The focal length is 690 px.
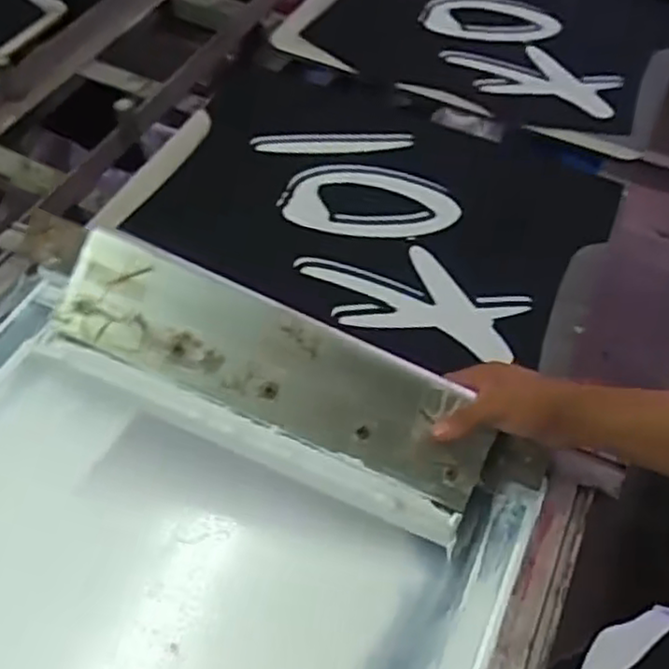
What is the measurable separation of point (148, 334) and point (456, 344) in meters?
0.342

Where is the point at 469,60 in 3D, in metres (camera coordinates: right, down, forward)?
(0.202, -0.411, 1.036)

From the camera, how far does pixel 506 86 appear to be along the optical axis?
100.9 centimetres

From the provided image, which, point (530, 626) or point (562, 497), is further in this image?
point (562, 497)

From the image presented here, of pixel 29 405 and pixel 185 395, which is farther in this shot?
pixel 29 405

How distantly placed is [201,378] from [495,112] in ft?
2.134

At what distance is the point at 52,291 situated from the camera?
0.745 m

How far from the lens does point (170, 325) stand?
545 millimetres

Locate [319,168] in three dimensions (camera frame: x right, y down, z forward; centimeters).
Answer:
(-1.9, -20.9, 87.2)

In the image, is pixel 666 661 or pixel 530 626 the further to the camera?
pixel 530 626

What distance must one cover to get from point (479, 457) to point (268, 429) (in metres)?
0.168

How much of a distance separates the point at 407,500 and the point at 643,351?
4.837ft

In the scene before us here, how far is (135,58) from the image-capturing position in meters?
1.335

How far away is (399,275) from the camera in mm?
776

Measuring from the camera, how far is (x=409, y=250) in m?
0.792

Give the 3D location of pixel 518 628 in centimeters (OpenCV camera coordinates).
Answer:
(13.6, 21.7, 51.2)

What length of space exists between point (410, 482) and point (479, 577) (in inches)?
4.03

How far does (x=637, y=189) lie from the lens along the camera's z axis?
2.028 m

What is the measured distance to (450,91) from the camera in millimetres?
984

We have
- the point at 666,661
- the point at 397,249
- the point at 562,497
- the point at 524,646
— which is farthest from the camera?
the point at 397,249

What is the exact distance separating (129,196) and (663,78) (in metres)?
0.796

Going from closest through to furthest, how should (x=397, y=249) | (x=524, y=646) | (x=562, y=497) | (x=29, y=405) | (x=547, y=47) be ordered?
(x=524, y=646), (x=562, y=497), (x=29, y=405), (x=397, y=249), (x=547, y=47)

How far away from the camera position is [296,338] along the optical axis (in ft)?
1.787
